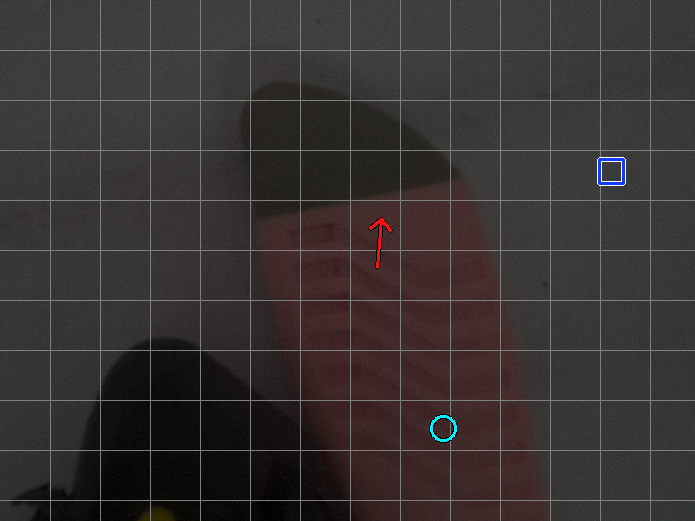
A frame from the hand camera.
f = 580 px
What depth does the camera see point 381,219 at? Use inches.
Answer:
3.6 inches
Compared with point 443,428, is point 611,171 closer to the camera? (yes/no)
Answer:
no
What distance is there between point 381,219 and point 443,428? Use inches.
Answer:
1.2 inches
